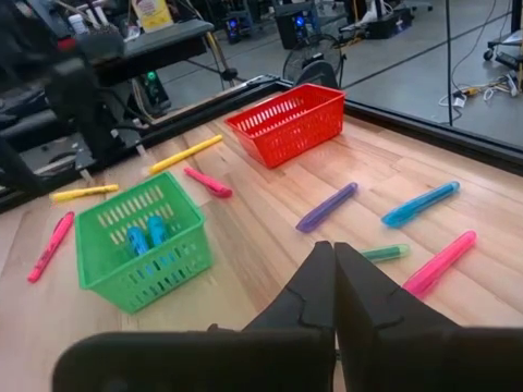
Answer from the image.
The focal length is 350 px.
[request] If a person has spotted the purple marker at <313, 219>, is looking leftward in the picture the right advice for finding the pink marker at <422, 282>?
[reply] no
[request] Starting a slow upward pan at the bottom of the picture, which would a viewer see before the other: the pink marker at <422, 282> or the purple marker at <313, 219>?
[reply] the pink marker
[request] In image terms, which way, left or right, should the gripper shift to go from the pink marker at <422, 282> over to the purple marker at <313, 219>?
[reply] left
